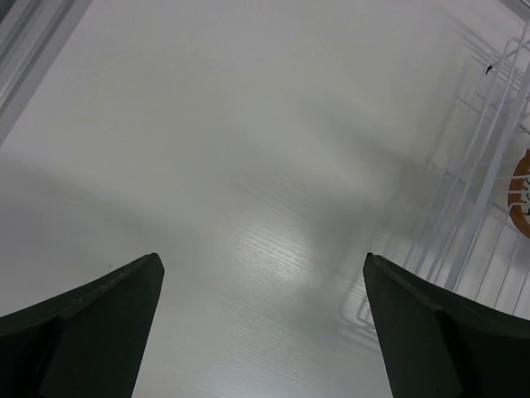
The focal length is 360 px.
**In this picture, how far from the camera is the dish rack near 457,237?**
approximately 43.5 centimetres

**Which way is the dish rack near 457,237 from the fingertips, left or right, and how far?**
23.1 centimetres to the right

